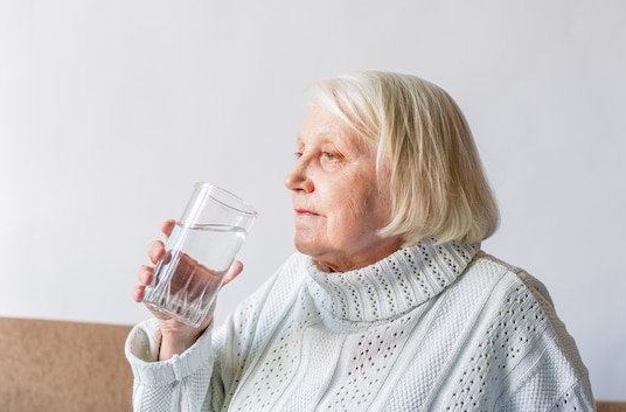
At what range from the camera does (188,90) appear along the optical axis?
2.32m

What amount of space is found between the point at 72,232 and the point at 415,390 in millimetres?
1376

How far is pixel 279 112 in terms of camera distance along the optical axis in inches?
90.1

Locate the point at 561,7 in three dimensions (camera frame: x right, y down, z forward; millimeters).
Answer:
(600, -480, 2137)

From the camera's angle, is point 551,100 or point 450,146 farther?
point 551,100

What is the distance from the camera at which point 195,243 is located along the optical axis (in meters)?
1.29

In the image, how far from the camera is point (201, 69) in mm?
2314

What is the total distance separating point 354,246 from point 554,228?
0.95 meters

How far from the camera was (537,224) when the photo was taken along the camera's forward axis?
216cm

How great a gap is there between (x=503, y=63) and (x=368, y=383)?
1114mm

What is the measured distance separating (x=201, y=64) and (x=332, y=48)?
0.35 meters

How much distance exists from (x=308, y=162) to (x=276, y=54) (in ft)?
3.19

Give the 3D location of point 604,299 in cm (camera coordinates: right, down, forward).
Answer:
(70, 22, 213)

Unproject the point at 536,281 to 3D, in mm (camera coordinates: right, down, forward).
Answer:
(352, 119, 1395)

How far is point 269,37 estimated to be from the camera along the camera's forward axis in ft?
7.48

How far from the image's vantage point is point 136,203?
2356mm

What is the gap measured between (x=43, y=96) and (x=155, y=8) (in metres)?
0.38

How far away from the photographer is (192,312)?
1339mm

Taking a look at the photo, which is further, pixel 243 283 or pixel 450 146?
pixel 243 283

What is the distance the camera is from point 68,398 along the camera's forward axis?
2.32 m

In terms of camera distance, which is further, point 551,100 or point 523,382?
point 551,100
